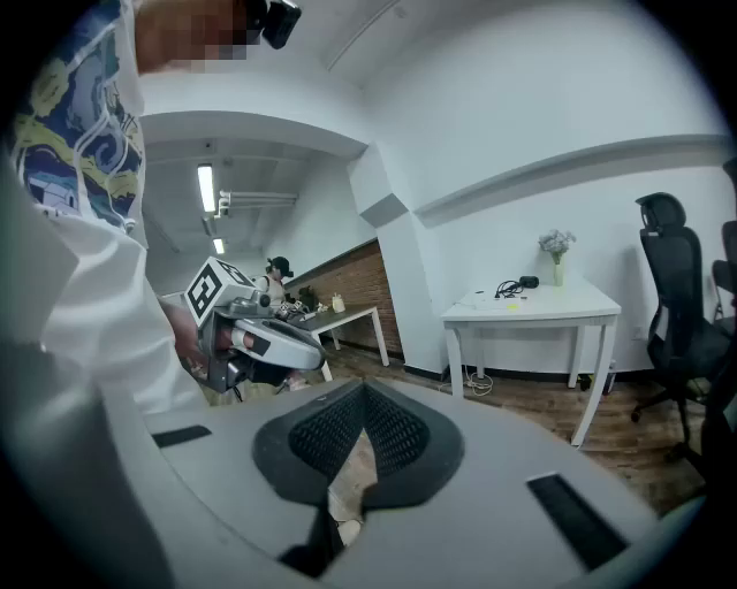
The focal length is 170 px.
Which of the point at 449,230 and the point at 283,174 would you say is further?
the point at 283,174

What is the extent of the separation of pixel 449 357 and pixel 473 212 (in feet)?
3.486

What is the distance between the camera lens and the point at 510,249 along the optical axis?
40.20 inches

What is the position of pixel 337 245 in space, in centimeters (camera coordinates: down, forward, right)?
(-62.7, 228.2, -42.0)

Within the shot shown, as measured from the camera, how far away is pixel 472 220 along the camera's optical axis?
116.7 centimetres

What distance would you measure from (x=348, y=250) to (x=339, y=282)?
71.7 cm

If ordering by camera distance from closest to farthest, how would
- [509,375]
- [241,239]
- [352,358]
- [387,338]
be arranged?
[509,375] < [387,338] < [352,358] < [241,239]

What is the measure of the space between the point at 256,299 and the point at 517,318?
0.893 meters

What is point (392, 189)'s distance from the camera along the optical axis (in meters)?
1.225

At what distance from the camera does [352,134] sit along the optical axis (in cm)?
113.7

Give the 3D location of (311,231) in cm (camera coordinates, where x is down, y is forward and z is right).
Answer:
(-99.9, 272.0, -95.4)

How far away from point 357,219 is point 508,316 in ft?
5.712

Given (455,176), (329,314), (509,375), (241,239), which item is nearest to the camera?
(455,176)

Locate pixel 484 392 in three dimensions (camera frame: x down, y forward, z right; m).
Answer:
(0.799, 1.122, 0.910)

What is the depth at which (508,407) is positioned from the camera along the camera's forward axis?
35.14 inches

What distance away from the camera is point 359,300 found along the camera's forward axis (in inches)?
96.00

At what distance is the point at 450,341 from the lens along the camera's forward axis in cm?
91.9

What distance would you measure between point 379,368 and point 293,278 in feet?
9.610

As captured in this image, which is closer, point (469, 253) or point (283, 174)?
point (469, 253)

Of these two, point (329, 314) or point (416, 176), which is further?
point (329, 314)

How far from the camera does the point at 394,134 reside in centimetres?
122.5

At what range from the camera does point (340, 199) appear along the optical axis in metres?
2.038

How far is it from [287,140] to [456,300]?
186.9 cm
